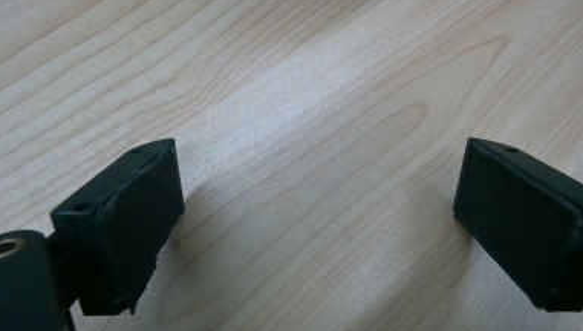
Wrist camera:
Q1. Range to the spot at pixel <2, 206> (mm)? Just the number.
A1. 100

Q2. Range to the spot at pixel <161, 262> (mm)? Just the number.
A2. 94

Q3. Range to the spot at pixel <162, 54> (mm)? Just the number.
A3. 123

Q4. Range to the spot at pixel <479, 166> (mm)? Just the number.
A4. 82

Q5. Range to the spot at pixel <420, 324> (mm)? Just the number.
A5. 87

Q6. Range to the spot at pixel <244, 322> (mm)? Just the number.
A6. 87

